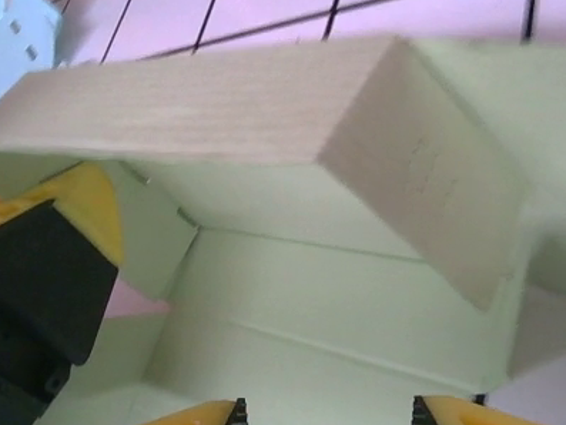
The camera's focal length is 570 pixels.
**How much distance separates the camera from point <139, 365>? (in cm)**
25.5 cm.

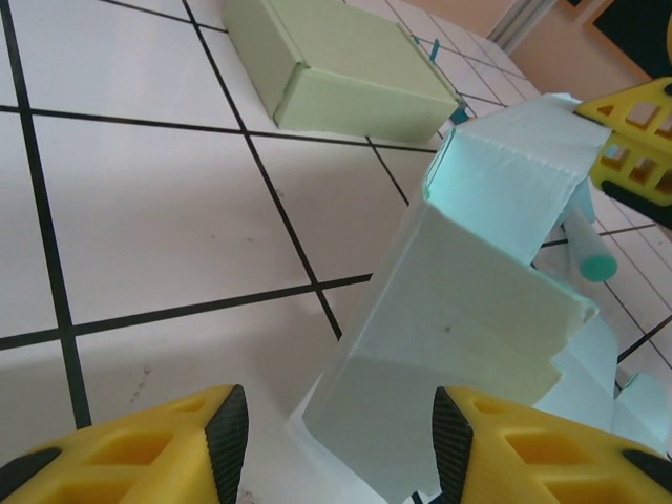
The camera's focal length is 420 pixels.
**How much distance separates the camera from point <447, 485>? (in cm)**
8.4 cm.

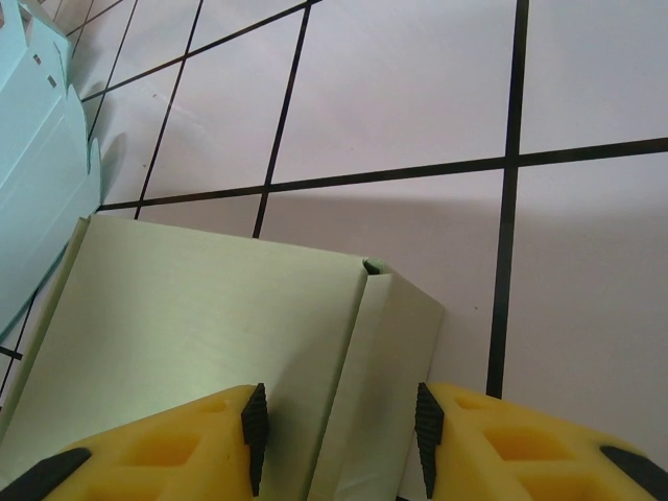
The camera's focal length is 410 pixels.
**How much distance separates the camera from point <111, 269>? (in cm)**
15.1 cm.

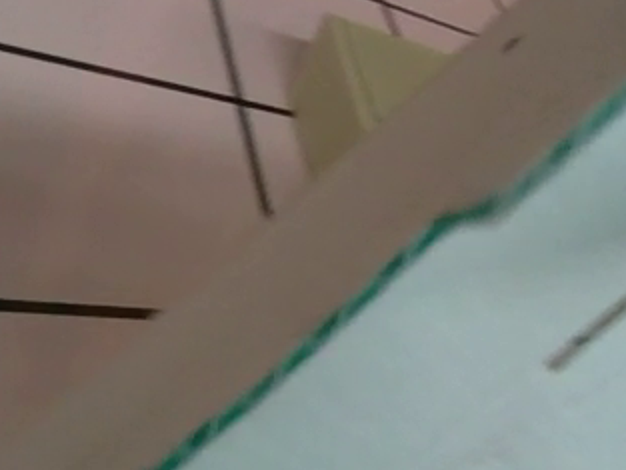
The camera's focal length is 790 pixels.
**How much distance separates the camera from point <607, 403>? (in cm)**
10.8 cm.

